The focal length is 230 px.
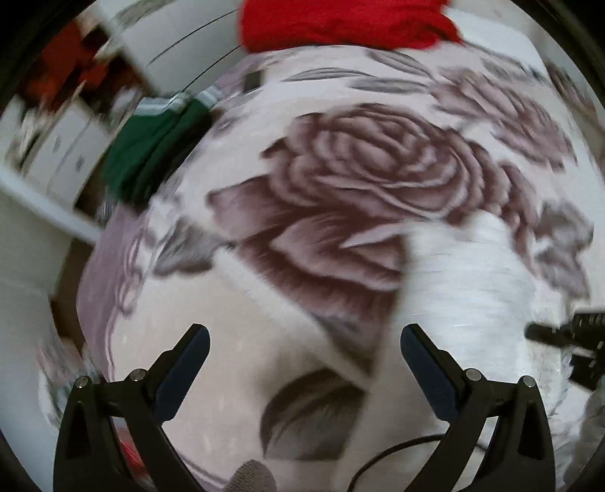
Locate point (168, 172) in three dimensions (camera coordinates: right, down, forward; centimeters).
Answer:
(-32.9, -20.2, 45.4)

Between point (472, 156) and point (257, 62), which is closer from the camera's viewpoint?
point (472, 156)

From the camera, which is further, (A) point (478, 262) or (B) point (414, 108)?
(B) point (414, 108)

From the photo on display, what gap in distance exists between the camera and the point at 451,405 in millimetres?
56

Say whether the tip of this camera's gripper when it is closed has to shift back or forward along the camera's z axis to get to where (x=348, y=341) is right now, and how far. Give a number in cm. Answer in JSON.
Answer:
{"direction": "forward", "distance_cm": 10.4}

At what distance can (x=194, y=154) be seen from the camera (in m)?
0.461

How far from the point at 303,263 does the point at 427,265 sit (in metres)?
0.151

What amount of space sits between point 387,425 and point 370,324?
12.0 centimetres

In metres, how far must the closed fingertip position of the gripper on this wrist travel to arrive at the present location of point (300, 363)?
0.137

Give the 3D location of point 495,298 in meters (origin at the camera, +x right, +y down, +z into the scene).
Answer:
(0.232, 0.050, 0.209)

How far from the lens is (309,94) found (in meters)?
0.432

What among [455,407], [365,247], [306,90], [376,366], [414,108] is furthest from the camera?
[306,90]

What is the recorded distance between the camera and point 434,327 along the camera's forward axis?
214 mm

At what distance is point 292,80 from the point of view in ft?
1.579

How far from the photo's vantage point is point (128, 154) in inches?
14.59

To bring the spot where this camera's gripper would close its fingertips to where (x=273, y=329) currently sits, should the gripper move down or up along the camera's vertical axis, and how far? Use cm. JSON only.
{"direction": "down", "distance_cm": 4.8}

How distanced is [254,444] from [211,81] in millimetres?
1629

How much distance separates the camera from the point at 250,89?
0.521m

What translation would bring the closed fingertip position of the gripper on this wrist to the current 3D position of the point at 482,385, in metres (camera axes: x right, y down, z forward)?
(0.061, 0.010, -0.078)

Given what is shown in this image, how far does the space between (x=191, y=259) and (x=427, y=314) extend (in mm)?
335

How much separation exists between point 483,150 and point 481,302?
0.946 ft

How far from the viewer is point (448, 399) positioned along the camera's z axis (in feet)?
0.192

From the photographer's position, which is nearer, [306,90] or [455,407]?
[455,407]

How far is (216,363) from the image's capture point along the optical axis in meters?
0.261

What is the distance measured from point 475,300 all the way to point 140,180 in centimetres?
64.0

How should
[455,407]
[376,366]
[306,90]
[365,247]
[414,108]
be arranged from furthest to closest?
[306,90] > [414,108] > [365,247] > [376,366] > [455,407]

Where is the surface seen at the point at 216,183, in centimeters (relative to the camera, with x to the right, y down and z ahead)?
(-16.4, -13.5, 38.4)
